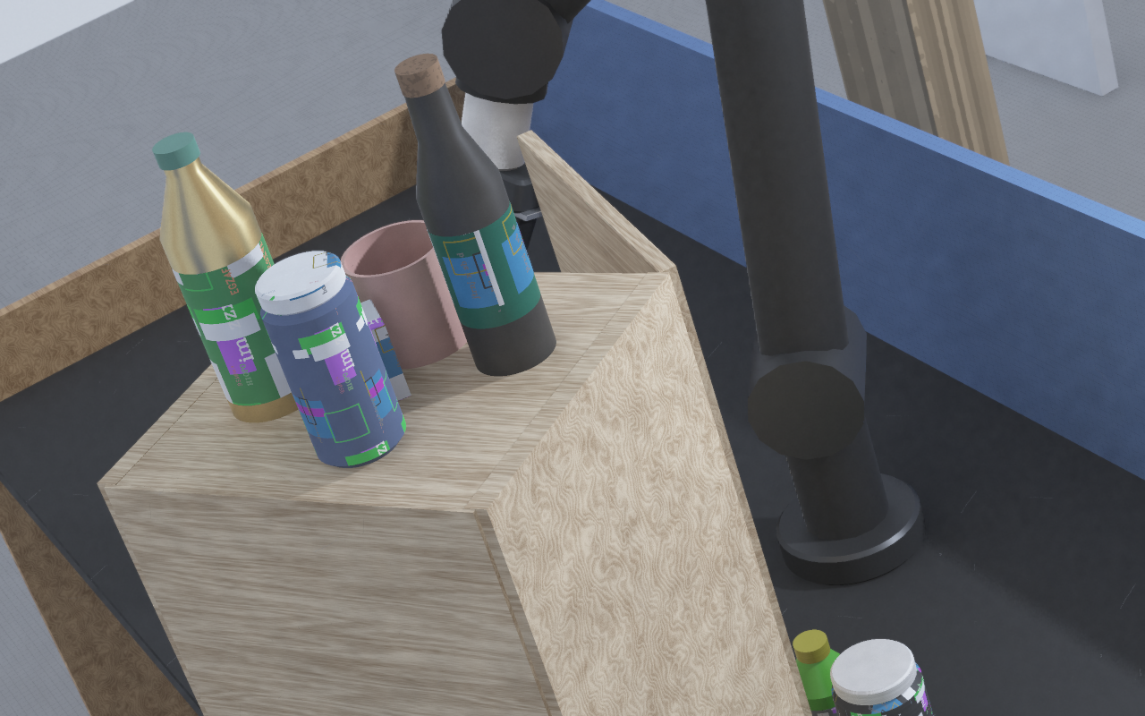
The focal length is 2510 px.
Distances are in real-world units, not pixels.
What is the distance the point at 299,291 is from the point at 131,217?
374.0 cm

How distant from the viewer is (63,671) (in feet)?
12.799

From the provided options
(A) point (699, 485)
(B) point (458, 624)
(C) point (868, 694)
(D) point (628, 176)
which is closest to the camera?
(B) point (458, 624)

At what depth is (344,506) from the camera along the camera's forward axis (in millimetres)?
1676

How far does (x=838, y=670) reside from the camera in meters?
2.081

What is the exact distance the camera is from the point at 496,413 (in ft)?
5.636

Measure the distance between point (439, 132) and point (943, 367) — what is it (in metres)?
1.133

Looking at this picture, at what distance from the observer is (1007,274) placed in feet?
8.108

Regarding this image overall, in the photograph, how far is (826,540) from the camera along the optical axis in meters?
2.439

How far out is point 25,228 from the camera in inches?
212.64

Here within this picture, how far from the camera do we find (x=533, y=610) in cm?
167.0

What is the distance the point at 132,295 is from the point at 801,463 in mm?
1227

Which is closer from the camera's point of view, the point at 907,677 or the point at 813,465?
the point at 907,677

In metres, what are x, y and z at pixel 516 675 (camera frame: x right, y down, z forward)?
(-0.038, 0.214, 1.697)

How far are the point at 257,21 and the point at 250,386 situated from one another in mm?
4390

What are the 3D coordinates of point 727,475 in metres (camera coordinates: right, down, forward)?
(0.117, 0.089, 1.901)

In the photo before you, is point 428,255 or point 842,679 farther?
point 842,679
